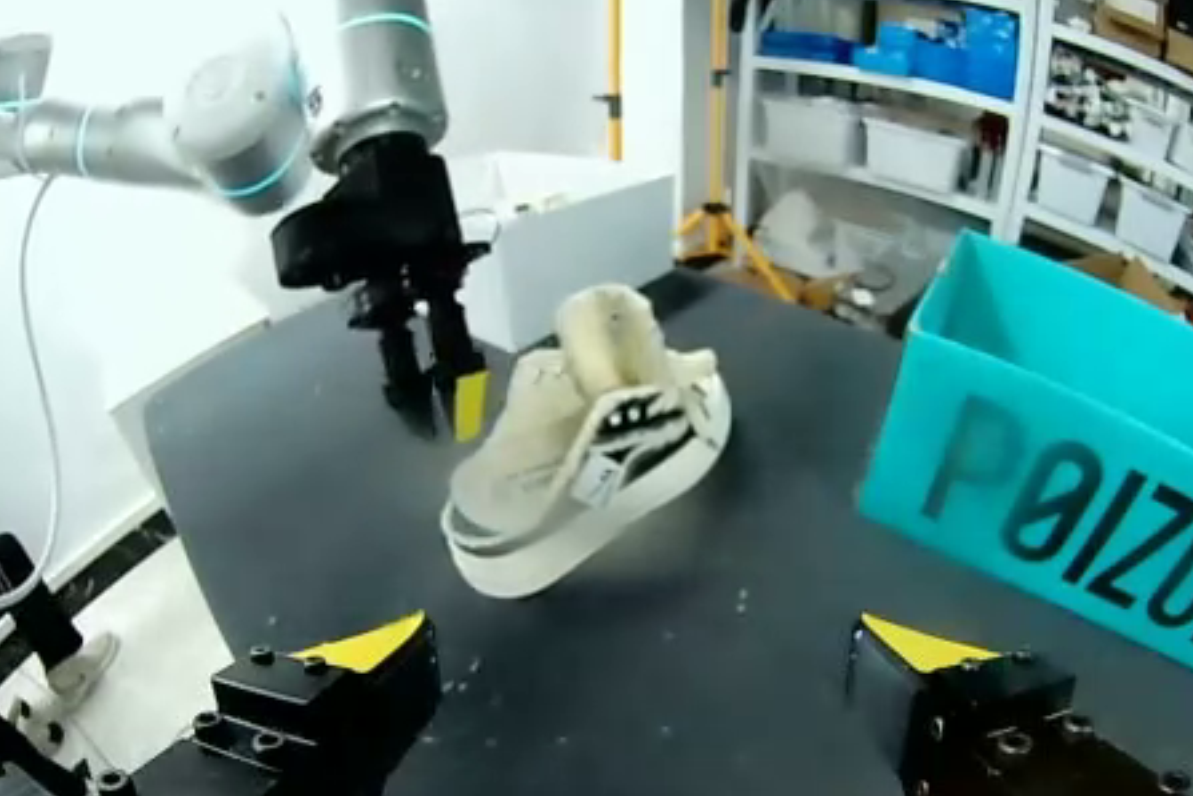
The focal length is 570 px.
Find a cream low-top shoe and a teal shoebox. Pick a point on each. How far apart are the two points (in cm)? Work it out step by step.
Cream low-top shoe: pixel (577, 455), depth ≈ 34.3 cm
Teal shoebox: pixel (1103, 492), depth ≈ 26.2 cm
Difference across the image ≈ 32.3 cm
Depth difference = 34.3 − 26.2 = 8.1 cm
Distance = √(difference across the image² + depth difference²) = √(32.3² + 8.1²) = 33.3 cm
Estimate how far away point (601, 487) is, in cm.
35.9
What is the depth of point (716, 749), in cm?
26.6
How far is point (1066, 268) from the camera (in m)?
0.432
